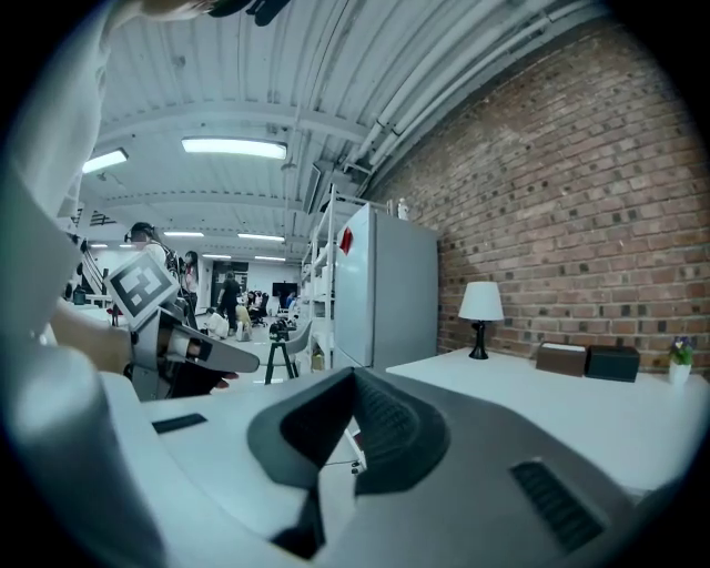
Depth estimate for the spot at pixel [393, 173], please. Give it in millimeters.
About 1741 millimeters from the camera.
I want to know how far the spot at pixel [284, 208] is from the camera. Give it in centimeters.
The depth is 300 centimeters.
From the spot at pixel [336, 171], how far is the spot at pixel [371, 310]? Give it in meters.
About 1.98 meters.
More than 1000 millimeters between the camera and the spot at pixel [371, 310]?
Nope.
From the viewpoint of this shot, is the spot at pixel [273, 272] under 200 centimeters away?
Nope.
